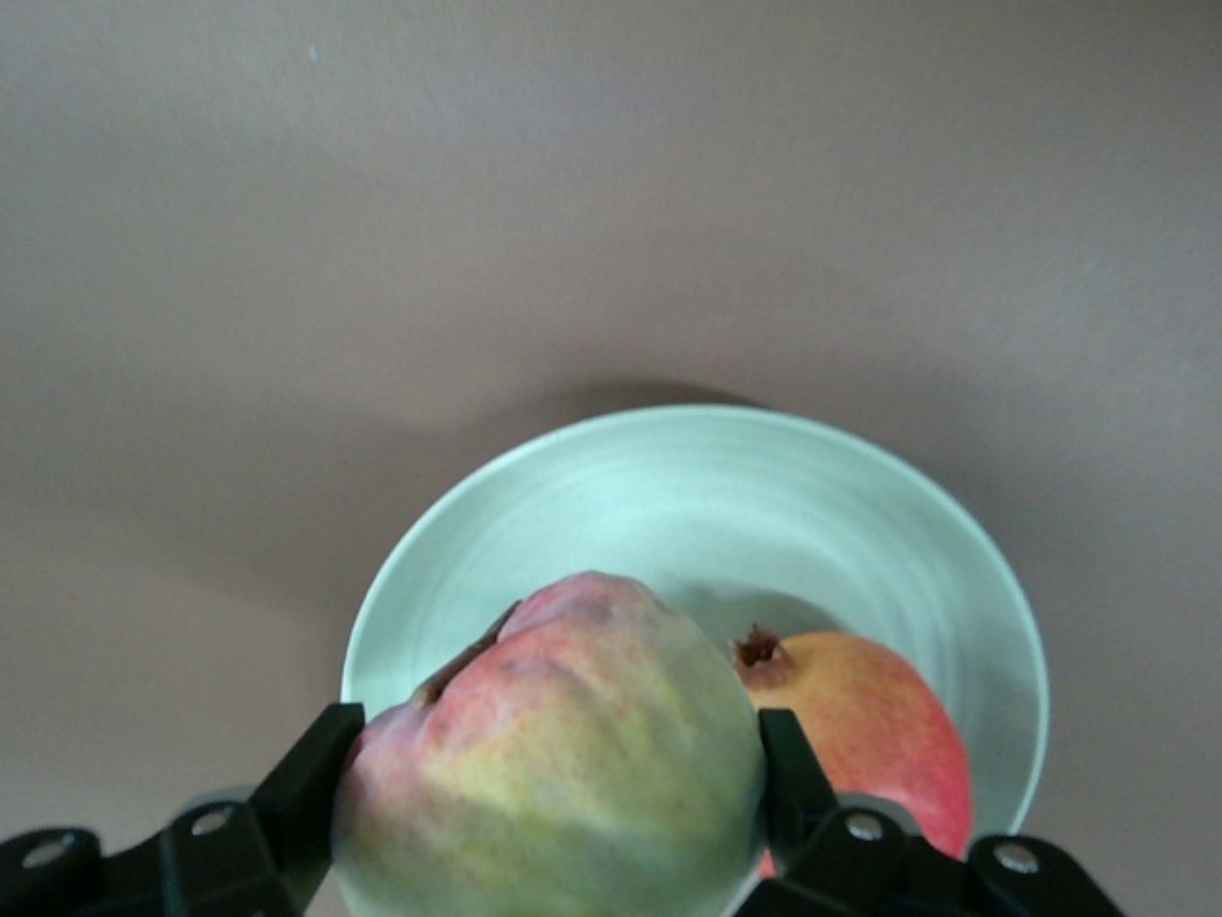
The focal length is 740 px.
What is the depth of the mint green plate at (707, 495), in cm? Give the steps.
True size ≈ 19.8 cm
Edge pixels: (407, 531), (1043, 657)
Apparent size = sqrt((1043 - 407)^2 + (657 - 531)^2) = 648 px
Depth = focal length * true size / apparent size = 740 * 19.8 / 648 = 22.6 cm
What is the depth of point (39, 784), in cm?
28.7
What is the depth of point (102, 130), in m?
0.218
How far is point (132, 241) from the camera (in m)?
0.227
